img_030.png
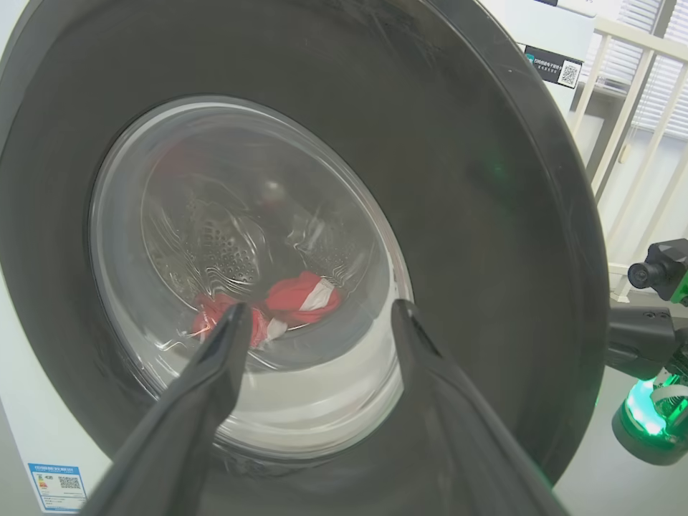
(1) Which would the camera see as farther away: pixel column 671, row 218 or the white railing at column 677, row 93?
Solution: pixel column 671, row 218
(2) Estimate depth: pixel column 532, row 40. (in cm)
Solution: 31.3 cm
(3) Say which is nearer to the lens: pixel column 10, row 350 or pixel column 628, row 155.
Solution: pixel column 10, row 350
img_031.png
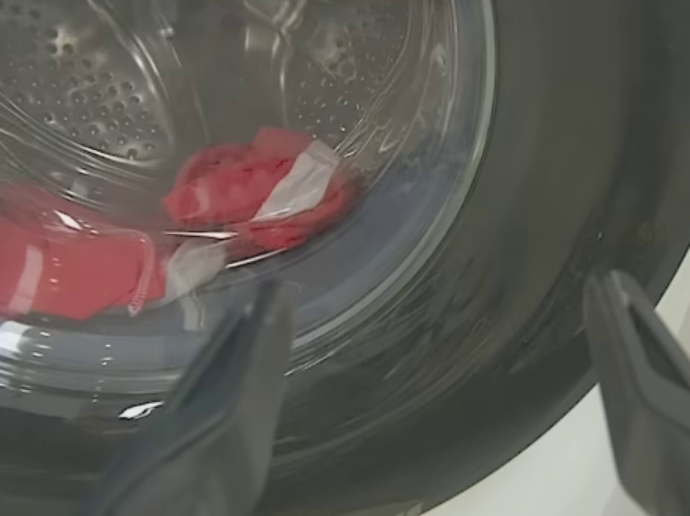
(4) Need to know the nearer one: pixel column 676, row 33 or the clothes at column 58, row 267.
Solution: pixel column 676, row 33
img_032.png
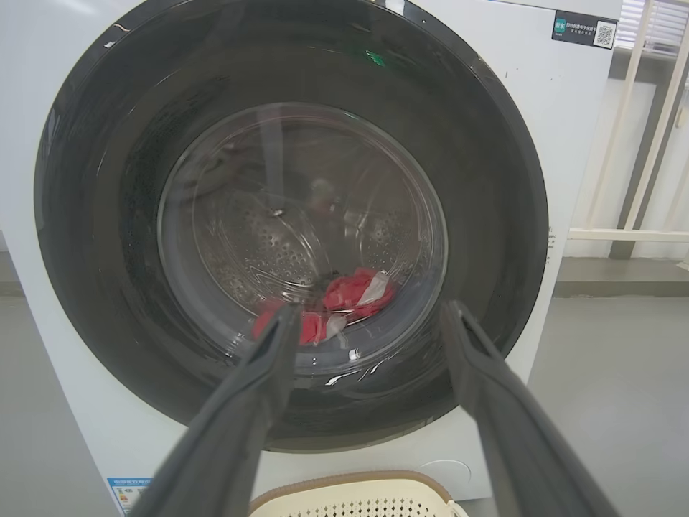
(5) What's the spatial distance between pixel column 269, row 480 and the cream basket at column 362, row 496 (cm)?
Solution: 13.1 cm
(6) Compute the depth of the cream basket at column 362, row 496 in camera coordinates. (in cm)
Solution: 47.8 cm
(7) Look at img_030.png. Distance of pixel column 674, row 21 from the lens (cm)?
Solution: 106.1 cm
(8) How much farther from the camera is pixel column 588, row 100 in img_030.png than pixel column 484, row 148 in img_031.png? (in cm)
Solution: 86.7 cm
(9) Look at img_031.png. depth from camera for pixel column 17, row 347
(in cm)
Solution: 36.3 cm
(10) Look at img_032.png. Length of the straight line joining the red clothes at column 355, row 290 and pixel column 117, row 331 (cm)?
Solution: 26.8 cm
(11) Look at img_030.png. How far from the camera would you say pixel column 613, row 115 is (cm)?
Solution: 117.1 cm
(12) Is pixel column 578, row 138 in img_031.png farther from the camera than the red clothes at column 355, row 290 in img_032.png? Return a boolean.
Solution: false
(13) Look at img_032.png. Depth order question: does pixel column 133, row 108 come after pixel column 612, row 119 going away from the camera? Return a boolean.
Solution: false
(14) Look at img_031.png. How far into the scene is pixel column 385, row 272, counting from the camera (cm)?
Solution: 35.8 cm
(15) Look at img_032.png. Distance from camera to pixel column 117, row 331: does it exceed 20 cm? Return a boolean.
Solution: true
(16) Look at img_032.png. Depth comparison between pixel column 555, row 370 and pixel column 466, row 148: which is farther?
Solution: pixel column 555, row 370
